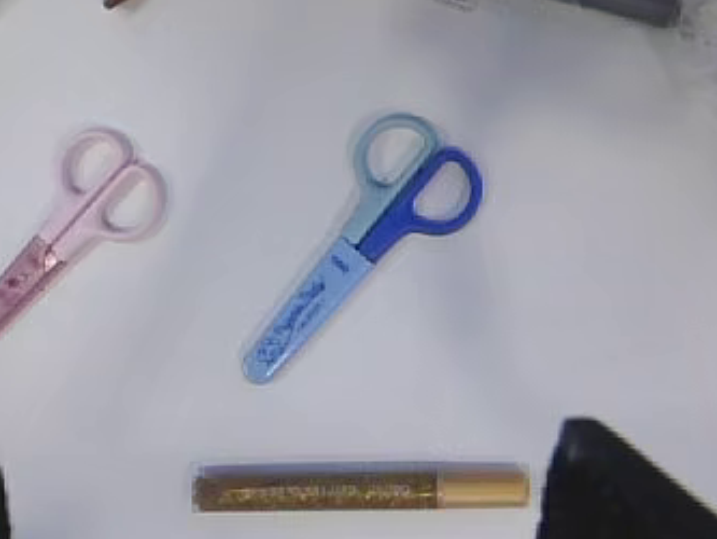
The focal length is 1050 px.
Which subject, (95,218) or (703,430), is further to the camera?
(95,218)

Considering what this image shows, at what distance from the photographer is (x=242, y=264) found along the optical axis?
0.433 metres

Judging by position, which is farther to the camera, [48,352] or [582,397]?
[48,352]

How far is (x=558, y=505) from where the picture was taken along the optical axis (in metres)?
0.115

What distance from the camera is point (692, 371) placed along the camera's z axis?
1.293 ft

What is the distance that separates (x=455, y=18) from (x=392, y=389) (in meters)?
0.148

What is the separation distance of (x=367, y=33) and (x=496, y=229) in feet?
0.312

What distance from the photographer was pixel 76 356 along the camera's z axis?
0.447 meters

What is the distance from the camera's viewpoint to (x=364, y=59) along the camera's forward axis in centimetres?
42.6

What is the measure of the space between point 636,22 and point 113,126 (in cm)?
21.7

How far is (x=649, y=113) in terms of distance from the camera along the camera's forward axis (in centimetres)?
40.2

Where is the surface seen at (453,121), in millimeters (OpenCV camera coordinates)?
(37, -58, 417)

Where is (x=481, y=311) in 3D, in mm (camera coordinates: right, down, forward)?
(47, 16, 411)

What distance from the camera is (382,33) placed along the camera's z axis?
42.5 centimetres

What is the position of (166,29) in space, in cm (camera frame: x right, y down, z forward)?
(-8.2, -10.3, 44.6)

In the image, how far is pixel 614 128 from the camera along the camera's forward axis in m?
0.404

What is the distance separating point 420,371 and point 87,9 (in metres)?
0.214

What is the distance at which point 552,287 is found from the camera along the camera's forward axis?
40.6 cm

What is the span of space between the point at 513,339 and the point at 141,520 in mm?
170

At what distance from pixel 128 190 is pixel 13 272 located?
0.204 feet

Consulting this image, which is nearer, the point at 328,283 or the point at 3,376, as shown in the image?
the point at 328,283
